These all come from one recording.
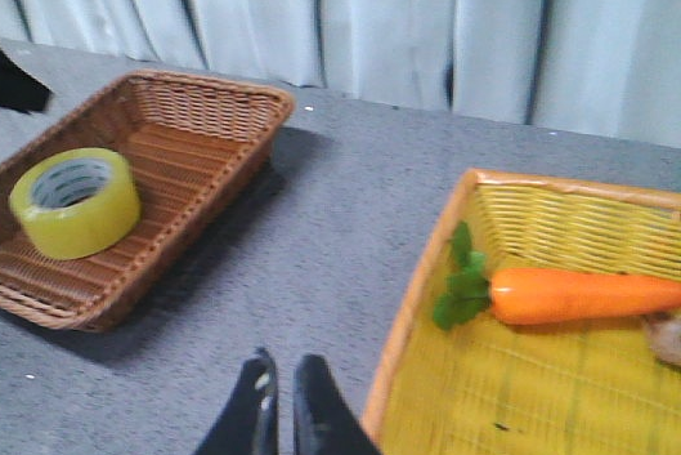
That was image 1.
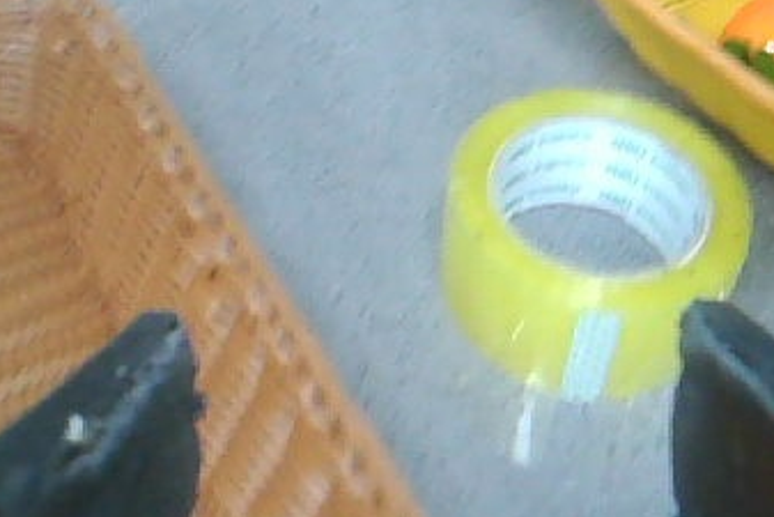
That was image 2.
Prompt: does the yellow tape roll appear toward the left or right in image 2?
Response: right

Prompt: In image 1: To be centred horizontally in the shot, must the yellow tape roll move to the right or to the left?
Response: right

